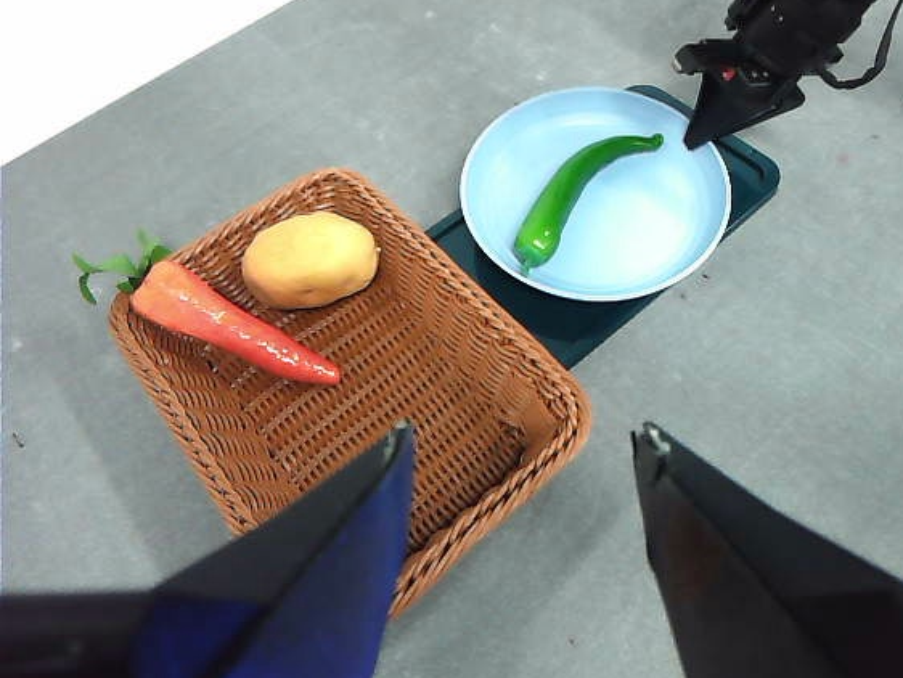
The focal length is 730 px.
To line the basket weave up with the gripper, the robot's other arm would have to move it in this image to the right.
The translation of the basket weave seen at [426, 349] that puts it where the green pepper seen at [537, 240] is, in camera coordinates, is 7.8 cm right, 7.8 cm up and 2.0 cm forward.
